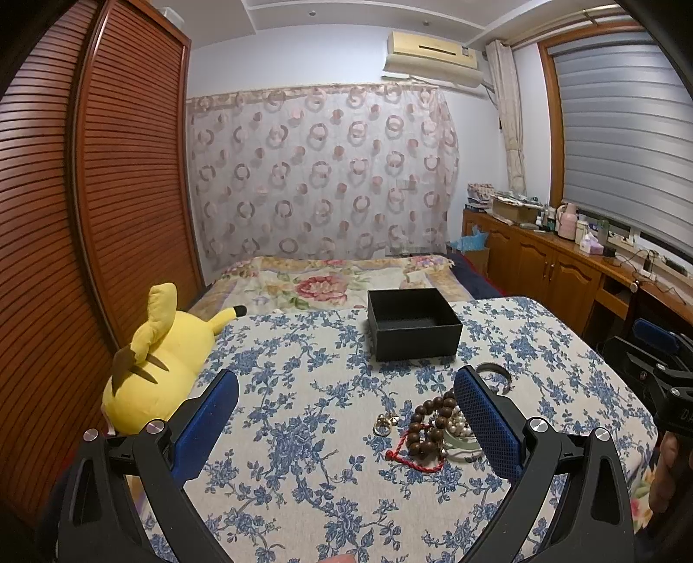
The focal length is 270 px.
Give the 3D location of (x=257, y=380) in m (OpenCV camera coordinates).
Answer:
(-0.125, 0.121, 0.348)

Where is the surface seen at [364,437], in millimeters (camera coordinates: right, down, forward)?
(20, 158, 265)

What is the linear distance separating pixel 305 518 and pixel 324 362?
231 mm

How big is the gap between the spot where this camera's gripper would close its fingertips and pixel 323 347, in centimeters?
29.2

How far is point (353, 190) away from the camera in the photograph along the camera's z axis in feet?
6.840

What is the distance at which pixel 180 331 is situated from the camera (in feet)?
1.919

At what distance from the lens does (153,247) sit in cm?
85.5

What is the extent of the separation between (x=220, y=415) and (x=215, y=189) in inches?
91.20

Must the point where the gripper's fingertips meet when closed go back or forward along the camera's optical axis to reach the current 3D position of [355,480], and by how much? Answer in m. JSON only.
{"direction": "forward", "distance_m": 0.085}

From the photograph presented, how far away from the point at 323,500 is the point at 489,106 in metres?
2.914

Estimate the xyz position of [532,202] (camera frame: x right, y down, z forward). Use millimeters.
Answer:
(1388, -690, 1539)

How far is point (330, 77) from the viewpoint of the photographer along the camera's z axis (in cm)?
165.3

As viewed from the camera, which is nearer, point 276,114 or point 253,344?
point 253,344

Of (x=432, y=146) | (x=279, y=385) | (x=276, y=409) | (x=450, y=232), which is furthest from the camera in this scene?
(x=450, y=232)

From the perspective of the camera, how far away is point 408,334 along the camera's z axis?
35.9 cm

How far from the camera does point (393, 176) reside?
6.751 ft

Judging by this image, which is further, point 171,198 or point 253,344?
point 171,198

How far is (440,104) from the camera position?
1.781 metres

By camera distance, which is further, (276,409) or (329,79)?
(329,79)

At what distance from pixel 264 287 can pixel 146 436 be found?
4.127 feet

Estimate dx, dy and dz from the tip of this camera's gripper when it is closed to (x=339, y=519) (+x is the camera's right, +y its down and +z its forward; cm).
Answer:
(-0.6, 16.7, 4.5)

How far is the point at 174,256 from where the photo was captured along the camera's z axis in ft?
3.380

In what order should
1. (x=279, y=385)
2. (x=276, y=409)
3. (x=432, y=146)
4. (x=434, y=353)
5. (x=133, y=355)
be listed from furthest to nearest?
1. (x=432, y=146)
2. (x=133, y=355)
3. (x=434, y=353)
4. (x=279, y=385)
5. (x=276, y=409)

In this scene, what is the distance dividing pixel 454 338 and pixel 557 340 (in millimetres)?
239

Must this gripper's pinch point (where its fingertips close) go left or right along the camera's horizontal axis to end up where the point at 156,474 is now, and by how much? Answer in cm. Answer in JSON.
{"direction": "left", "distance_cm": 4.8}

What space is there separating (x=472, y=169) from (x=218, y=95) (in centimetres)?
235.3

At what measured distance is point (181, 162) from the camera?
1004mm
